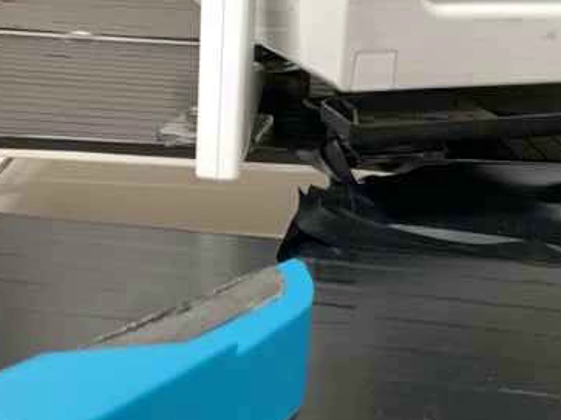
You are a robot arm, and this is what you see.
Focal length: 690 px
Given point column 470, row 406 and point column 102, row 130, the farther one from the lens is point column 102, row 130.
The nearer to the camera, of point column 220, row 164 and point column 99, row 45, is point column 220, row 164.
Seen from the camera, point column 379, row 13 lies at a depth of 23 cm.
